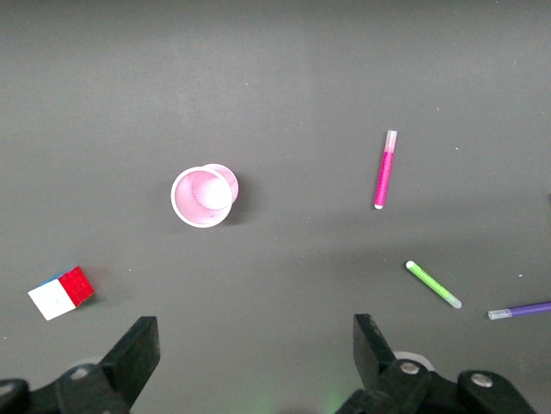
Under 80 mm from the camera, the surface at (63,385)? No
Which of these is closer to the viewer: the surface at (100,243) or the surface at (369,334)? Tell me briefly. Should be the surface at (369,334).
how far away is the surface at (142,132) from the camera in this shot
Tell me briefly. The camera is 564 mm from the surface at (142,132).
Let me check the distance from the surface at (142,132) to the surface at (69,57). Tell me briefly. I get 163 mm.
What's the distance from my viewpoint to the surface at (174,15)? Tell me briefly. It's roughly 525 mm from the lens.
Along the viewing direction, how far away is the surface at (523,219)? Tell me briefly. Somewhere near 587 mm.
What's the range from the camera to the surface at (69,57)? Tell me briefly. It's 540 mm away.
